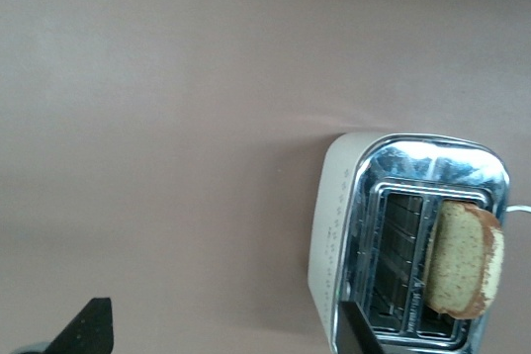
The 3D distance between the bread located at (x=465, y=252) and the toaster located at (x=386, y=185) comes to 90 mm.
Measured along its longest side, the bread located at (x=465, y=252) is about 104 mm.
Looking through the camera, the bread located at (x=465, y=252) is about 339 mm away.
